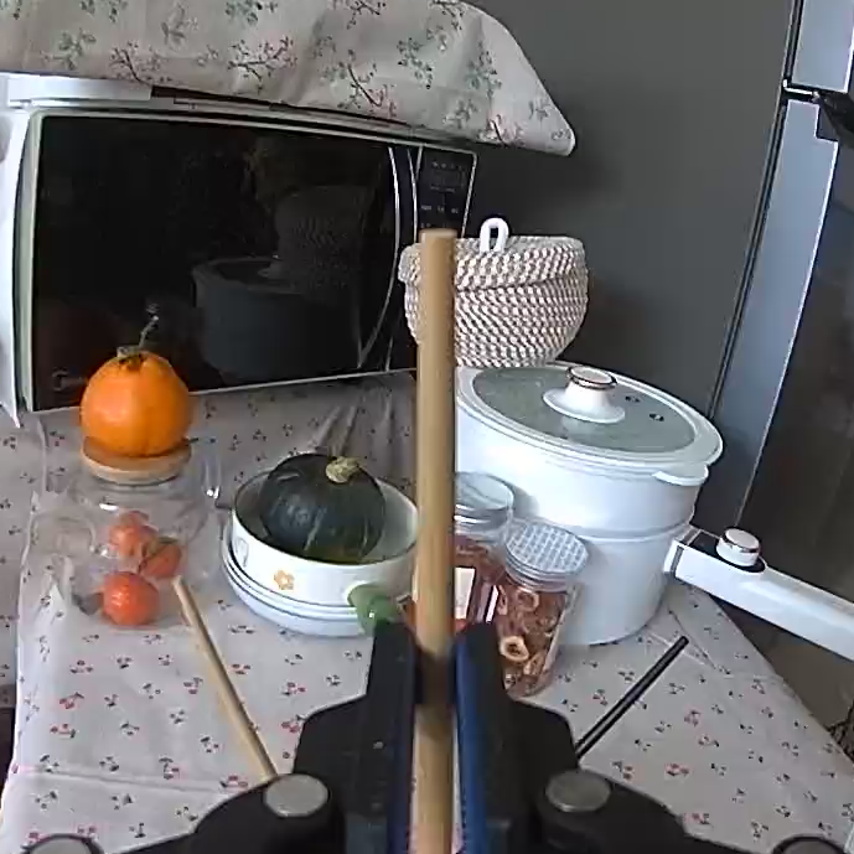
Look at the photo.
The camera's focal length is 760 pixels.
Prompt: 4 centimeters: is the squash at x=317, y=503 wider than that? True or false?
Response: True.

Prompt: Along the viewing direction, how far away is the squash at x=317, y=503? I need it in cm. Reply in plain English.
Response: The distance from the camera to the squash at x=317, y=503 comes out to 56.4 centimeters.

